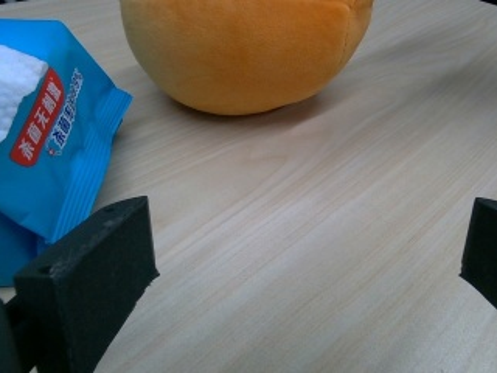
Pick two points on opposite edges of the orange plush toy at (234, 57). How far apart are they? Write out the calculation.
True size ≈ 12.4 cm
Edge pixels: (135, 57), (350, 57)
Size in the image = 350 - 135 = 215 px
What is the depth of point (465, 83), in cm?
28.9
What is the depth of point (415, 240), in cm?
16.6
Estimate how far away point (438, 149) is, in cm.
21.9
